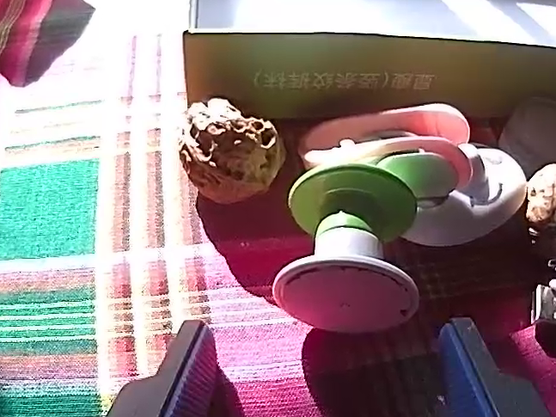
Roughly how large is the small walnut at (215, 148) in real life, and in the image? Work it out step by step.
Physical size ≈ 2.9 cm
Edges: (182, 132), (274, 178)
Size in the image = sqrt((274 - 182)^2 + (178 - 132)^2) = 103 px
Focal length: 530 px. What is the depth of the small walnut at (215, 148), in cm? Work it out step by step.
Depth = focal length * physical size / size in the image = 530 * 2.9 / 103 = 14.9 cm
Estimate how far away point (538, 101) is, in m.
0.18
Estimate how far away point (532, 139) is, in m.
0.17
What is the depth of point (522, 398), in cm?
8.6
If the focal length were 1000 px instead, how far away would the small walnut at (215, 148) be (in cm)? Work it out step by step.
Depth = focal length * physical size / size in the image = 1000 * 2.9 / 103 = 28.2 cm
